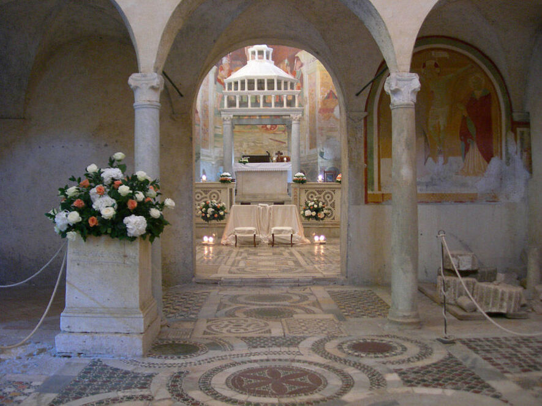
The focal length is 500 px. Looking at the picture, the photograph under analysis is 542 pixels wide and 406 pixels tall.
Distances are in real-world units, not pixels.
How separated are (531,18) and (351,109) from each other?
341cm

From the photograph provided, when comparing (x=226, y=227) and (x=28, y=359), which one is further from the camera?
(x=226, y=227)

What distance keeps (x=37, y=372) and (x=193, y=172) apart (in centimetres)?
540

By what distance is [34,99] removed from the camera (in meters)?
9.29

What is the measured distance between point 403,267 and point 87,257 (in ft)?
12.5

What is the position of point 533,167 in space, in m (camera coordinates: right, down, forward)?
(4.86, -0.65, 9.17)

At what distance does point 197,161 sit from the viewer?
81.7ft

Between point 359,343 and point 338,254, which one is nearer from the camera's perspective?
point 359,343

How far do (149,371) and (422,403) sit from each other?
2.51 meters

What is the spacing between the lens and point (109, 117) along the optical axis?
9.40m

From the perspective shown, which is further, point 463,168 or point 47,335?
point 463,168

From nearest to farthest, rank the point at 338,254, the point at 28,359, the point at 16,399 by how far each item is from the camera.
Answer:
the point at 16,399, the point at 28,359, the point at 338,254

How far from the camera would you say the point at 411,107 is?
21.0 feet

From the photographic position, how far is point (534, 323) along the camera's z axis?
253 inches

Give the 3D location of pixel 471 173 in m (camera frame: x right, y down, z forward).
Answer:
(3.83, -0.57, 9.44)

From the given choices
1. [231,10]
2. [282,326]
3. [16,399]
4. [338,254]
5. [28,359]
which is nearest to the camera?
[16,399]

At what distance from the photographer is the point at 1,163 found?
9.25 m

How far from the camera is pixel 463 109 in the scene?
948cm

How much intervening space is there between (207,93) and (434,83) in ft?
60.3

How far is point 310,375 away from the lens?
462 cm

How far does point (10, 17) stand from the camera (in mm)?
8180

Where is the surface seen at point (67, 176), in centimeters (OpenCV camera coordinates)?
(-385, -50, 937)

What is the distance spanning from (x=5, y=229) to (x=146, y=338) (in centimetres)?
542
